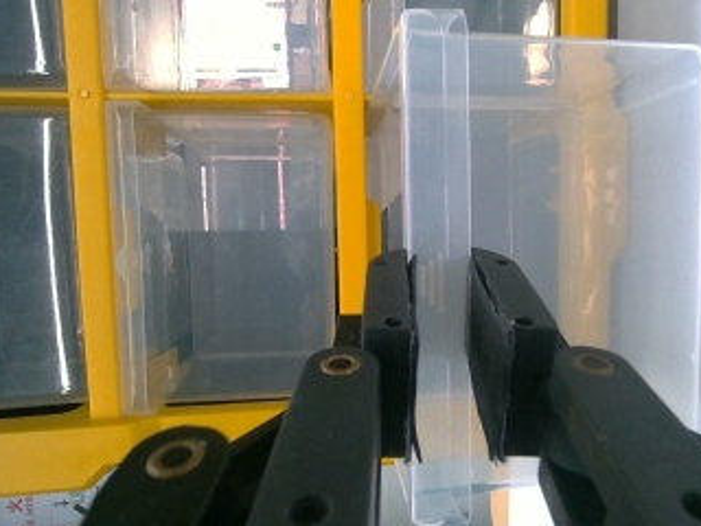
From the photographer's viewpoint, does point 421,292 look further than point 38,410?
No

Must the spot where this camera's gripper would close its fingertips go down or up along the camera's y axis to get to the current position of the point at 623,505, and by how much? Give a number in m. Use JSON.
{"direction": "down", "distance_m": 0.018}

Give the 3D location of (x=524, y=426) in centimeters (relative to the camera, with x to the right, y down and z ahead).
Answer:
(2.8, 2.6, 7.4)

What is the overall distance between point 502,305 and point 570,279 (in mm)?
121

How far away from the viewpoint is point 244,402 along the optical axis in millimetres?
193

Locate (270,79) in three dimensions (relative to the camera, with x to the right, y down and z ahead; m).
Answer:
(-0.031, -0.073, 0.192)

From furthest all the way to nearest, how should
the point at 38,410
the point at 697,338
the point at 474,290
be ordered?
the point at 38,410, the point at 697,338, the point at 474,290

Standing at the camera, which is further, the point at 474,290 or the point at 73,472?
the point at 73,472

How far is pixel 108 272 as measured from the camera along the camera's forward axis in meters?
0.18

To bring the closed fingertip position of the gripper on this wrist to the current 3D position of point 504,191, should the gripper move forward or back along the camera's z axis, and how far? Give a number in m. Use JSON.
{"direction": "forward", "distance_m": 0.070}

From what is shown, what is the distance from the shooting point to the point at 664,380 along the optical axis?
0.15m

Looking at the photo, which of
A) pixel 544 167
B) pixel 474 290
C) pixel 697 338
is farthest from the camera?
pixel 544 167

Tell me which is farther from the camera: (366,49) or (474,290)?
(366,49)

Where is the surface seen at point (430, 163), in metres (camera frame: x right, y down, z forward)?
(0.015, -0.018, 0.087)

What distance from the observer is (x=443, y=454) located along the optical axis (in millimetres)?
90

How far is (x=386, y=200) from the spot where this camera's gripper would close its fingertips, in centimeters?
7.5

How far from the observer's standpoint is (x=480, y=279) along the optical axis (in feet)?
0.29

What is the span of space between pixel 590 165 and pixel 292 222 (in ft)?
0.39

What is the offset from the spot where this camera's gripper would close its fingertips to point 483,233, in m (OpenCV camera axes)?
(0.033, -0.019, 0.070)

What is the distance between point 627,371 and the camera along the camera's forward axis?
0.07 meters

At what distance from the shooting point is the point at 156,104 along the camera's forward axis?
0.19 metres

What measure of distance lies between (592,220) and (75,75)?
199mm

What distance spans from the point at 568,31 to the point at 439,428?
17.3 cm

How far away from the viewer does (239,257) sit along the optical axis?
202 mm

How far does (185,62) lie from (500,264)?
0.527 ft

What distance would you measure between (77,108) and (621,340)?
8.63 inches

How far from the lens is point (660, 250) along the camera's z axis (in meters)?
0.16
